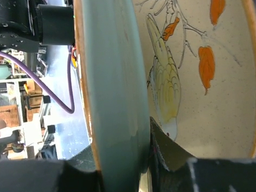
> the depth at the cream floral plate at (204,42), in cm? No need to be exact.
~13 centimeters
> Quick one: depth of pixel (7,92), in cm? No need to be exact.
~361 centimeters
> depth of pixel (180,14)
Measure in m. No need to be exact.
~0.14 meters
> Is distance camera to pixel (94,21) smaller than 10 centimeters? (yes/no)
yes
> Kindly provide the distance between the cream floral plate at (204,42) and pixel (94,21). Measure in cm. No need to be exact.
~8 centimeters
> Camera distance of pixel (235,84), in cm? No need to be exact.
~12 centimeters
